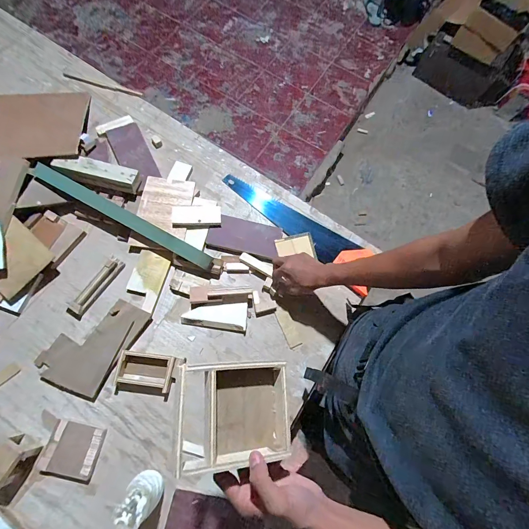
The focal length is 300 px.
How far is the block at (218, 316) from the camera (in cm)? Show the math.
Edges: (181, 318), (247, 318)
Actual span ~ 16.0 cm
Span in the image = 247 - 181 = 66 px
Distance = focal length * actual span / span in the image = 300 * 16.0 / 66 = 72.7 cm
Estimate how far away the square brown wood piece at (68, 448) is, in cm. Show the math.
Edges: (78, 422), (64, 479)
Actual span ~ 11.9 cm
Span in the image = sqrt((78 - 64)**2 + (479 - 422)**2) = 59 px
Distance = focal length * actual span / span in the image = 300 * 11.9 / 59 = 60.5 cm
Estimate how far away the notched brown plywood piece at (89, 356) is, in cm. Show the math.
Edges: (122, 299), (59, 388)
Actual span ~ 24.6 cm
Span in the image = sqrt((122 - 59)**2 + (388 - 299)**2) = 109 px
Distance = focal length * actual span / span in the image = 300 * 24.6 / 109 = 67.7 cm
